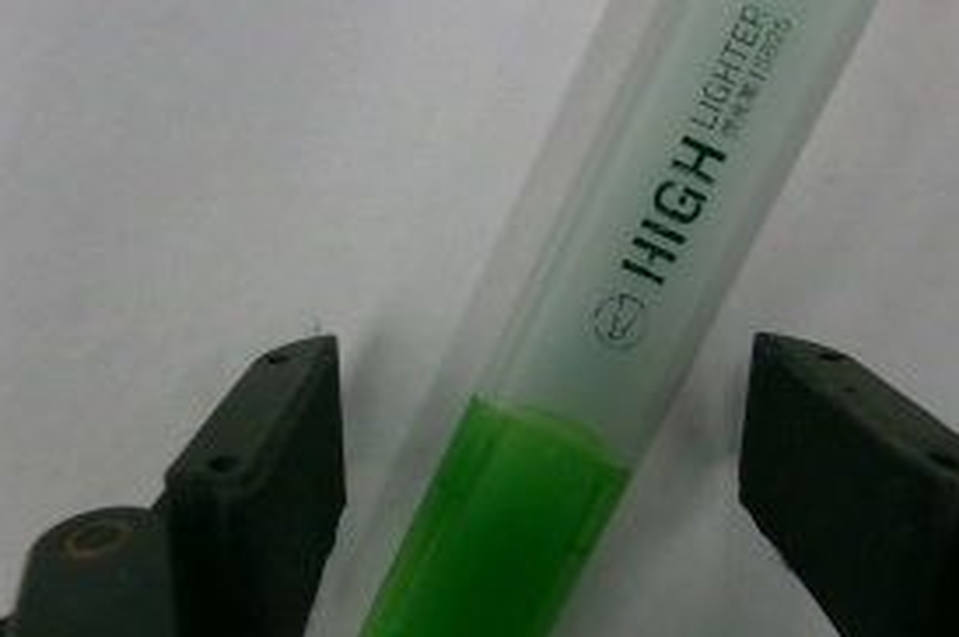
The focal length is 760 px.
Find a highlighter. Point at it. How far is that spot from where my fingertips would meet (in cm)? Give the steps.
Where the fingertips would meet: at (547, 387), depth ~ 11.4 cm
Highlighter: at (764, 8), depth ~ 9.5 cm
Forward = object depth - fingertip depth = 9.5 - 11.4 = -1.9 cm
Right of the fingertips ~ 2.6 cm
Down from the fingertips ~ -4.9 cm
Distance = sqrt(forward**2 + right**2 + down**2) = sqrt((-1.9)**2 + 2.6**2 + (-4.9)**2) = 5.9 cm
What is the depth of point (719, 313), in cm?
11.1
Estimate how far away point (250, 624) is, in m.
0.066
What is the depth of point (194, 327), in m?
0.113
